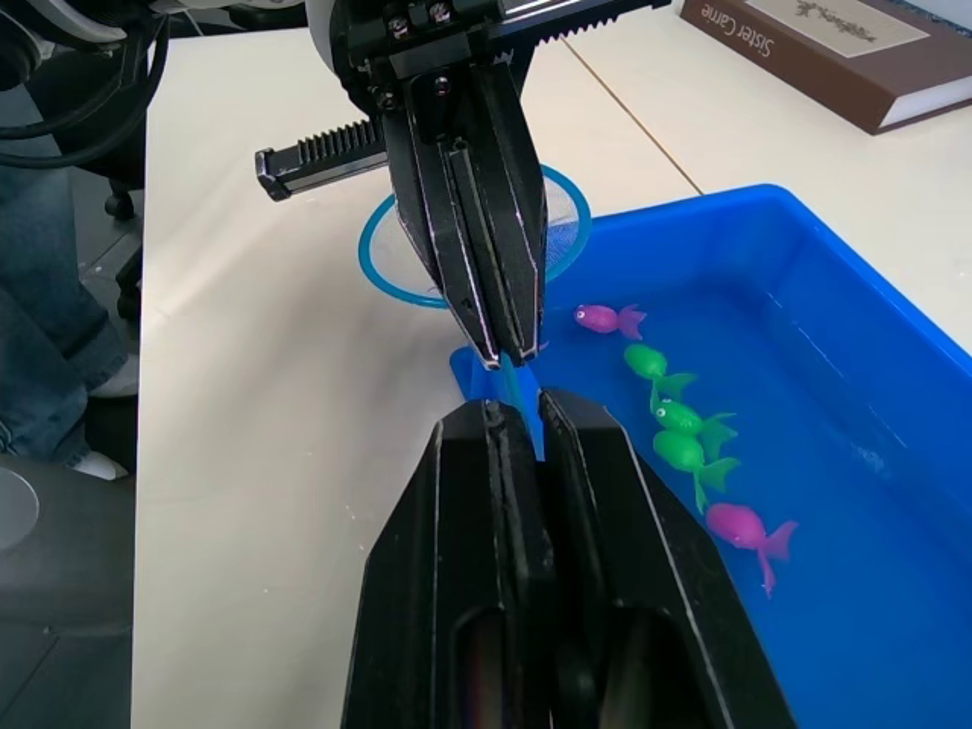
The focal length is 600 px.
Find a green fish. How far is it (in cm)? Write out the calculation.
Position in the image: (679, 448)
Edges: (657, 451), (724, 489)
Span in pixels = √((724 − 657)² + (489 − 451)²) = 77 px
Physical span ≈ 3.2 cm
Depth = focal length × physical span ÷ span in pixels = 600 × 3.2 ÷ 77 = 24.9 cm
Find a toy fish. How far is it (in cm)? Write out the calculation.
Position in the image: (673, 416)
Edges: (653, 414), (729, 439)
Span in pixels = √((729 − 653)² + (439 − 414)²) = 80 px
Physical span ≈ 3.6 cm
Depth = focal length × physical span ÷ span in pixels = 600 × 3.6 ÷ 80 = 27.0 cm
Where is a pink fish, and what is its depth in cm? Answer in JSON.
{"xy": [593, 318], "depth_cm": 29.0}
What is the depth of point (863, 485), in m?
0.257
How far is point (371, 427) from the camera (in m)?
0.276
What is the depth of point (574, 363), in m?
0.282
